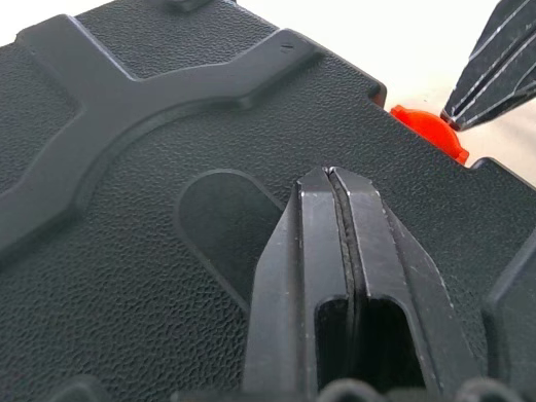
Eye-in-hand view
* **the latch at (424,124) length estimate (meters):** 0.027
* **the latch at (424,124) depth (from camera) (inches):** 4.9
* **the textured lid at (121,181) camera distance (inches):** 4.1
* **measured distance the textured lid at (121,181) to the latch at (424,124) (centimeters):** 8.9
